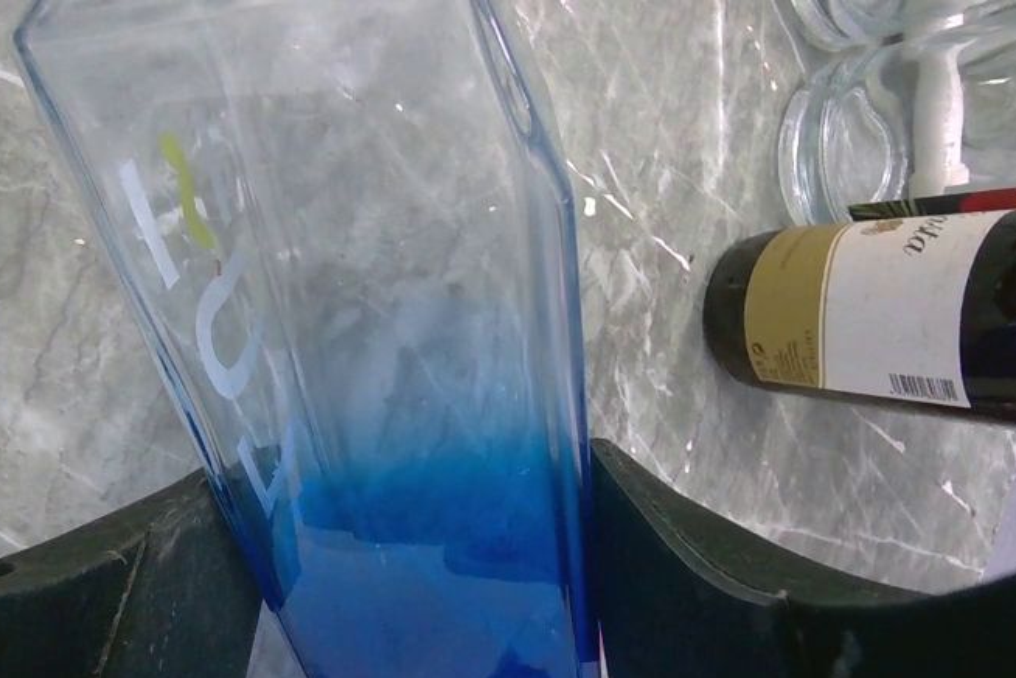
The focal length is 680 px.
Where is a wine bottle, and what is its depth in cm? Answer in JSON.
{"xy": [929, 311], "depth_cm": 22.2}
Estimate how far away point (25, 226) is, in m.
0.174
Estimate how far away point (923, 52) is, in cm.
34.4
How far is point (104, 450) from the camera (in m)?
0.189
